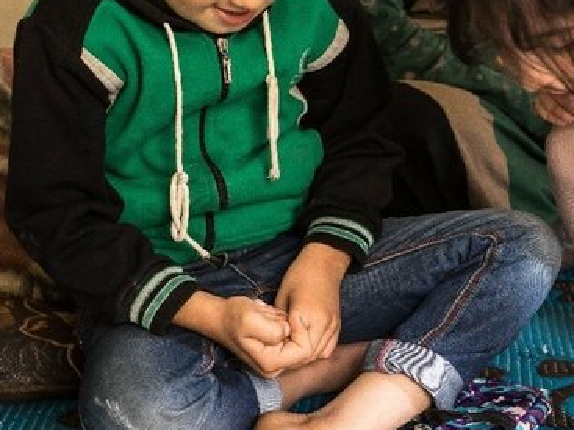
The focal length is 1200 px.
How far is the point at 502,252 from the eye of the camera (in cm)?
128

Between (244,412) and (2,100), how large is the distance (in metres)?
0.60

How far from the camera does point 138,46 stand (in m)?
1.20

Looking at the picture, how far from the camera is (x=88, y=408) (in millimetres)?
1182

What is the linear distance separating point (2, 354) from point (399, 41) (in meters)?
0.70

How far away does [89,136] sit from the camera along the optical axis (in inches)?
47.5

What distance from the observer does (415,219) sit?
4.52ft

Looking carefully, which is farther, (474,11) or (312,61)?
(312,61)

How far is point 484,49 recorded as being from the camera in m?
1.29

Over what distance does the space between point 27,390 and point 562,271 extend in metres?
0.74

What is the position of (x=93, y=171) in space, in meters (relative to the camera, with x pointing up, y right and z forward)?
(0.04, -0.19, 1.20)

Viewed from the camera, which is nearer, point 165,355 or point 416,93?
point 165,355

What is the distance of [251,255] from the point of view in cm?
133

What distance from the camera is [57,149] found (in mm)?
1180

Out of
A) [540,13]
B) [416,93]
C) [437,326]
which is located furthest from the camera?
[416,93]

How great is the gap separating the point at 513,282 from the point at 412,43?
1.75 ft

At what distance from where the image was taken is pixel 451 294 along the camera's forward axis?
1274mm

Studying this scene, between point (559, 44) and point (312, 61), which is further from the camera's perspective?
point (312, 61)

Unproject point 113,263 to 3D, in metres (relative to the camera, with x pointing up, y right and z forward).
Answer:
(-0.05, -0.17, 1.18)

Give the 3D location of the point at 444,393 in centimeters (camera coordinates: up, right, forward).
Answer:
(-18, 16, 123)

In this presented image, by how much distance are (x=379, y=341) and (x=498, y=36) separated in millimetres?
358

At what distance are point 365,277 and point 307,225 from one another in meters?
0.09

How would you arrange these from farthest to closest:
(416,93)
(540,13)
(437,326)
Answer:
(416,93) → (437,326) → (540,13)
